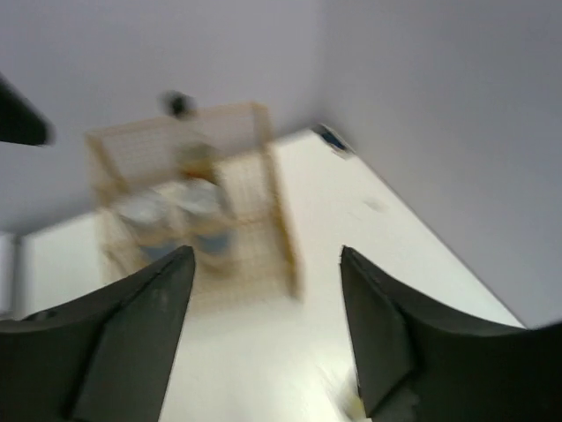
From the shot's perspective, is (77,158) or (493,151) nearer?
(493,151)

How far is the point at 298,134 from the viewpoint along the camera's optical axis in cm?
88.8

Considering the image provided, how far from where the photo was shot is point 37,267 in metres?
0.648

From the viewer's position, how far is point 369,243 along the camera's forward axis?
0.627 meters

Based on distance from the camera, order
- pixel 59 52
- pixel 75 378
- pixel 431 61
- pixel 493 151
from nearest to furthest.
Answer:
pixel 75 378 < pixel 493 151 < pixel 431 61 < pixel 59 52

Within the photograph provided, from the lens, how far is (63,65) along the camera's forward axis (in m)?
0.557

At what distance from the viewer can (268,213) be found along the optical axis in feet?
2.240

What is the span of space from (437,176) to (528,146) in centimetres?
17.0

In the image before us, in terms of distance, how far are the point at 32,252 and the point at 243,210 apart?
0.424 m

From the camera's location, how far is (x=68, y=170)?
0.679 meters

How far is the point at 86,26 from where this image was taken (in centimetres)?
53.7

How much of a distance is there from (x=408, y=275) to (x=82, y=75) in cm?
64.5

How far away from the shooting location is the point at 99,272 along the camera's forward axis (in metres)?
0.630

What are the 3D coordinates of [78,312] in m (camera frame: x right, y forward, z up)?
(-0.045, 0.077, -0.023)

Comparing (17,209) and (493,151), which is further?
(17,209)

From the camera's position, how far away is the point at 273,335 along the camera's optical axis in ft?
1.744

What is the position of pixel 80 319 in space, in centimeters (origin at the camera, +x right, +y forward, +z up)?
(-4.2, 7.2, -2.3)

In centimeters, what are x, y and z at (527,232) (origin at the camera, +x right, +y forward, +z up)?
(32.4, 44.9, -2.8)

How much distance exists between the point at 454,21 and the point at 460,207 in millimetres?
268

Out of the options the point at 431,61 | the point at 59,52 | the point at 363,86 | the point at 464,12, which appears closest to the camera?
the point at 464,12

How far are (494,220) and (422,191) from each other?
14.6 cm

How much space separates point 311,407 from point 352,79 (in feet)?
1.909

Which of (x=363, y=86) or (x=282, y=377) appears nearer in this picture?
(x=282, y=377)
